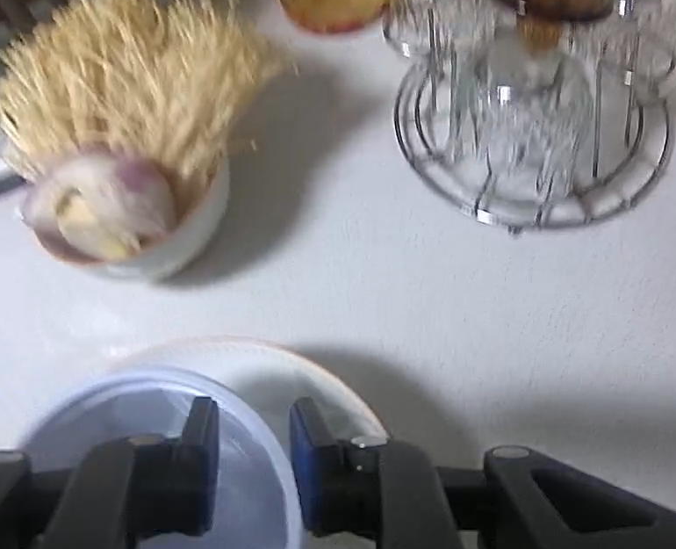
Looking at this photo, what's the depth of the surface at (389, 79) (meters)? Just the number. 0.423
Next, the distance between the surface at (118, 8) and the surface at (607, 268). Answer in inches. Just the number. 11.8
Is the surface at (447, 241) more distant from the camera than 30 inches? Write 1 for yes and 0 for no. 0
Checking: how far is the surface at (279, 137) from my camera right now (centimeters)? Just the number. 41.7
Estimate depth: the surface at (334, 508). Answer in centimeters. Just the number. 9.7
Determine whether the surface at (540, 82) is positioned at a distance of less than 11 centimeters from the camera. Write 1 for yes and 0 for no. 0
